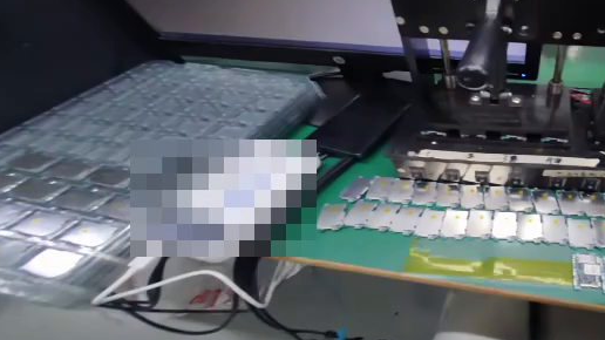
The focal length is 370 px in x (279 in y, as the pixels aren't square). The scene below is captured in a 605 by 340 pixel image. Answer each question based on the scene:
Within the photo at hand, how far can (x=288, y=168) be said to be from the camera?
44.3 cm

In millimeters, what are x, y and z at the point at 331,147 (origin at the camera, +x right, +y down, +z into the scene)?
(26, -31, 428)

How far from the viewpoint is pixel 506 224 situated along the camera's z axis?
0.292 meters

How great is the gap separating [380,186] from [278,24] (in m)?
0.245

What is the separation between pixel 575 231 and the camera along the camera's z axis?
26.0 cm

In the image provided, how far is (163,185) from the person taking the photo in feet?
1.355

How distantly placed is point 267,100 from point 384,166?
0.179 meters

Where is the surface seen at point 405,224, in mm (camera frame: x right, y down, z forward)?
(82, 67, 335)

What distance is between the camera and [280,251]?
0.446 meters

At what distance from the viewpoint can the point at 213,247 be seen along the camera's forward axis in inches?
16.96

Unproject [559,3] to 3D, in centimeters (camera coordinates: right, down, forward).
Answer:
(16.8, -16.4, 21.3)

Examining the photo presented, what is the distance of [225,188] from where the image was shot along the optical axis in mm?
426

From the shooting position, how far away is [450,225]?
316 millimetres

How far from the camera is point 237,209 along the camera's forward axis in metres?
0.430

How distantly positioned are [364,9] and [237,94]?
21.7cm
